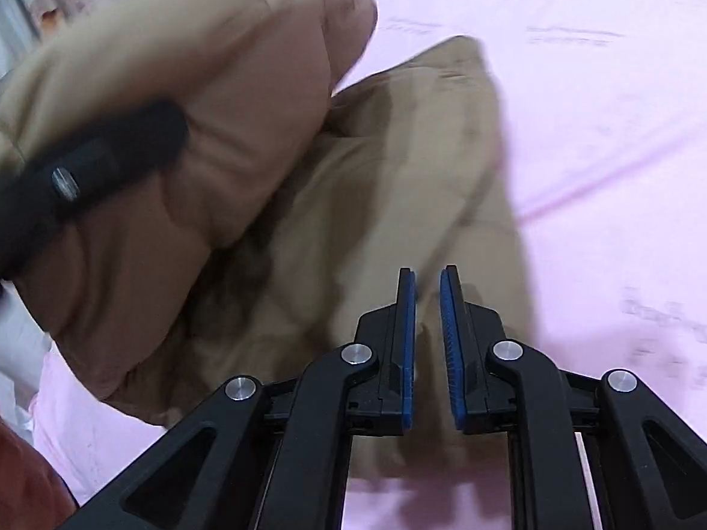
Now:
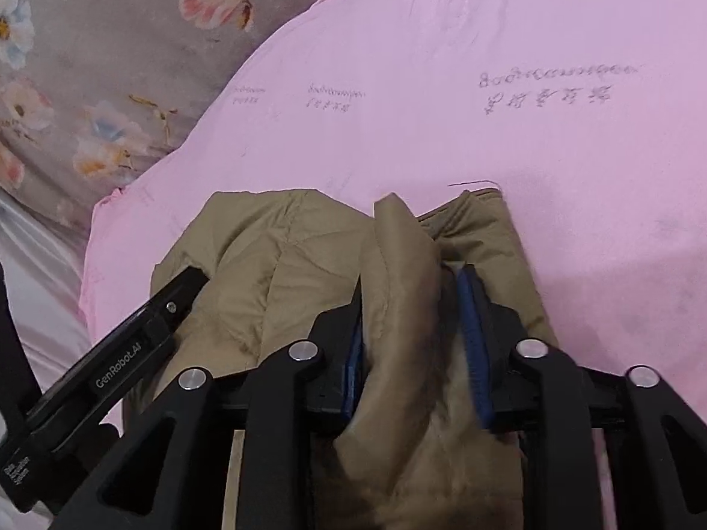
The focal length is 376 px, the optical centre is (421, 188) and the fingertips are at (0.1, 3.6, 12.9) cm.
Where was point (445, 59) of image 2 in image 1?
[504, 14]
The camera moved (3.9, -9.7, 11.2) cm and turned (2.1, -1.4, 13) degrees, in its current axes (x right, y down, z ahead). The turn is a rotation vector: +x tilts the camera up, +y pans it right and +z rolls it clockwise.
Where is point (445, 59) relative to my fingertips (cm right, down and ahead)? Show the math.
Match in image 1: (504, 14)
Lens distortion: too large to triangulate
Depth ≈ 26.1 cm
Right of the camera ≈ 1.7 cm
Down from the camera ≈ -9.4 cm
From the fingertips = (right, down, depth) - fingertips = (1.7, -9.4, 26.1) - (0.1, 3.6, 12.9) = (1.6, -13.0, 13.2) cm
Is that point where the fingertips would close? no
